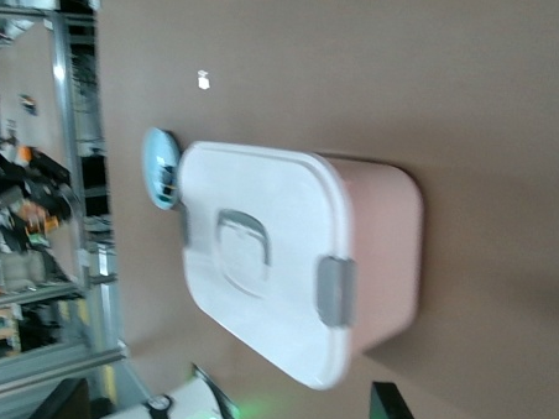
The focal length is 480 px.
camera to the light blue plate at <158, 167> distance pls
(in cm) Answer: roughly 106.8 centimetres
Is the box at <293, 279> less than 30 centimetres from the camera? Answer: no
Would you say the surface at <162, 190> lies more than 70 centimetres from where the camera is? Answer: yes
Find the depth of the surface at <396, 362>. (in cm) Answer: roughly 57.7 centimetres
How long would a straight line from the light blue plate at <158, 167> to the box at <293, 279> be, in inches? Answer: roughly 26.9 inches
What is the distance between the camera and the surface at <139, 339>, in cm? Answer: roughly 142.8 centimetres
